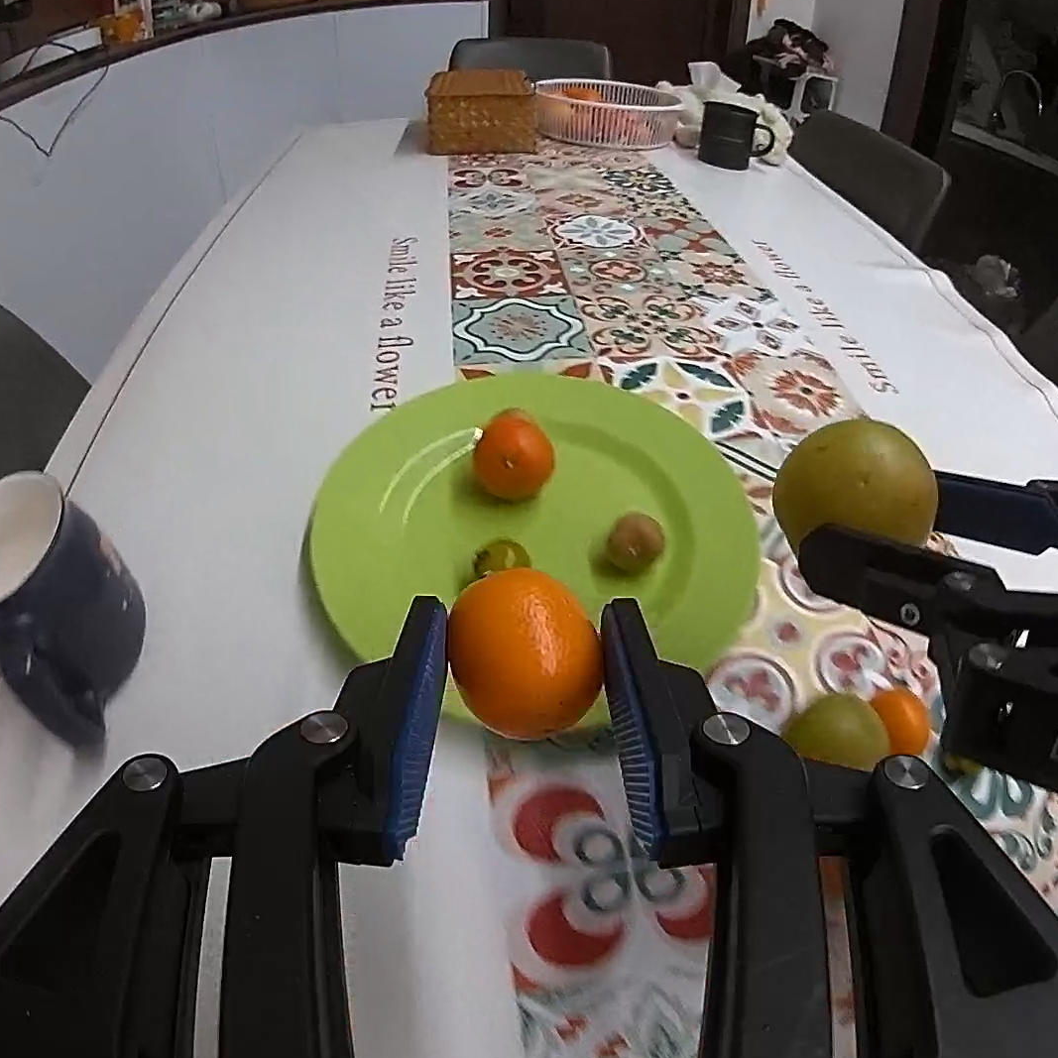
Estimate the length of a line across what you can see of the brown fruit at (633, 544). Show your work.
Actual size ≈ 2.8 cm
Opposite edges: (615, 567), (654, 520)
Apparent size = √((654 - 615)² + (567 - 520)²) = 61 px
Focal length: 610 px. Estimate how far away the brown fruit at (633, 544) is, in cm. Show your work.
Distance from the camera = focal length · actual size / apparent size = 610 · 2.8 / 61 = 28.0 cm
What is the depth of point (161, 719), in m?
0.22
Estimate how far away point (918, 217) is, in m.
0.66
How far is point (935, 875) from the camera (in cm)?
4.2
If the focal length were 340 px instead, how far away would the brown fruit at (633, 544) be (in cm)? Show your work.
Distance from the camera = focal length · actual size / apparent size = 340 · 2.8 / 61 = 15.6 cm
